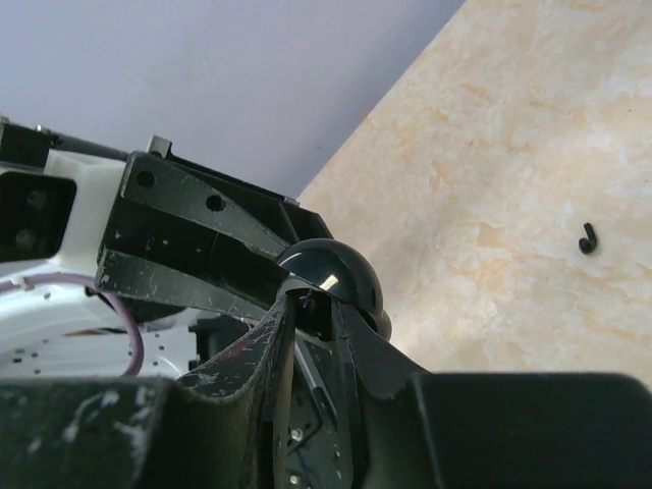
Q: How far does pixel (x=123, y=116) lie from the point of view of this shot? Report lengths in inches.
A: 22.6
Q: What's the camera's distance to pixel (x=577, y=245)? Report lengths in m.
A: 0.377
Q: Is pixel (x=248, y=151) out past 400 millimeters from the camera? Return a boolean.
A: True
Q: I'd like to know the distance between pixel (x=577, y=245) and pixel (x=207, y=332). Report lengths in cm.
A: 40.2
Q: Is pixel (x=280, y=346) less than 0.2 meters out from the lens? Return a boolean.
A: True
